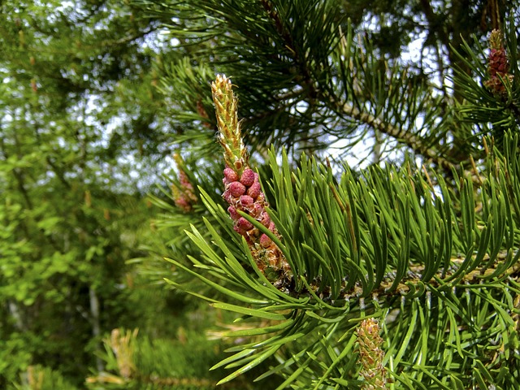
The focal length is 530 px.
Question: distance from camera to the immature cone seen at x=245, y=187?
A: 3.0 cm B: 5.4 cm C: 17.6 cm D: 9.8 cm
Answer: C: 17.6 cm

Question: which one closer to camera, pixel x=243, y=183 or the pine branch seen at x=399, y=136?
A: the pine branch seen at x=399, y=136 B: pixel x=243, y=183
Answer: B: pixel x=243, y=183

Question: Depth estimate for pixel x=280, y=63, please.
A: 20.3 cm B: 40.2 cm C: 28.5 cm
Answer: C: 28.5 cm

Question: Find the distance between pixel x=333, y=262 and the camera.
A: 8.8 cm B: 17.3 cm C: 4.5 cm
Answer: B: 17.3 cm

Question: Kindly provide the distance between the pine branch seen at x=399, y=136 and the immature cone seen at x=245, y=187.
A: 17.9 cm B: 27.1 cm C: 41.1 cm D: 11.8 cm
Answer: A: 17.9 cm

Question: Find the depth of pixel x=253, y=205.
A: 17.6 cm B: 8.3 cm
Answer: A: 17.6 cm

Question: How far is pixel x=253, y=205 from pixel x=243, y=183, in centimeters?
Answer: 0.8 cm

